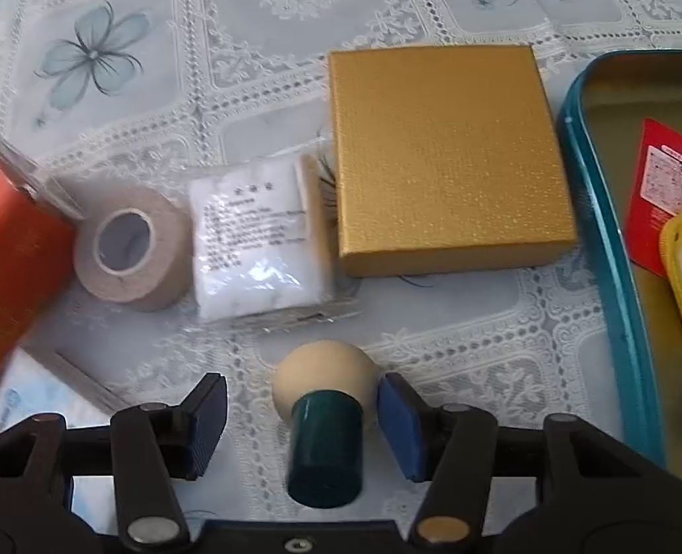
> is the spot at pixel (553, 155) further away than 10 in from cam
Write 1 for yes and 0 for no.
0
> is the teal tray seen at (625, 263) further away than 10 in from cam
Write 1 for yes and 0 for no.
0
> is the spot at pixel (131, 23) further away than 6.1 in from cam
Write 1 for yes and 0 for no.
1
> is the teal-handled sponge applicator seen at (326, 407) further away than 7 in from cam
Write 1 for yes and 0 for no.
0
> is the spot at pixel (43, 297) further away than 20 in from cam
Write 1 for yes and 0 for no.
0
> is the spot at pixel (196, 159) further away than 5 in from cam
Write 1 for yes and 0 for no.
1
